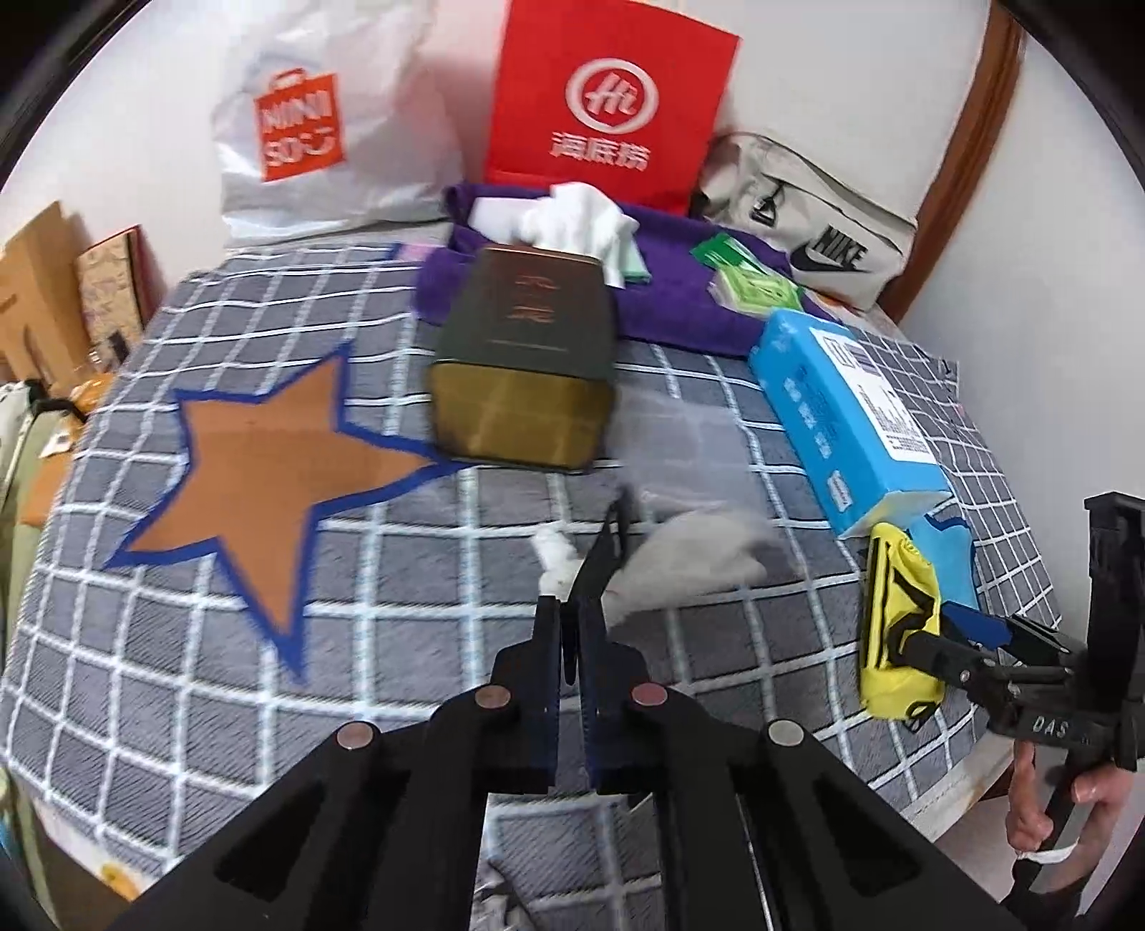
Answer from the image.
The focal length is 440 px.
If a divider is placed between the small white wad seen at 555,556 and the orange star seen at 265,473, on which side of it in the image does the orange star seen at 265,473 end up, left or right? left
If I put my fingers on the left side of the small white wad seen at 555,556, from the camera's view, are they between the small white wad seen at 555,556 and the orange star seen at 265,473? yes
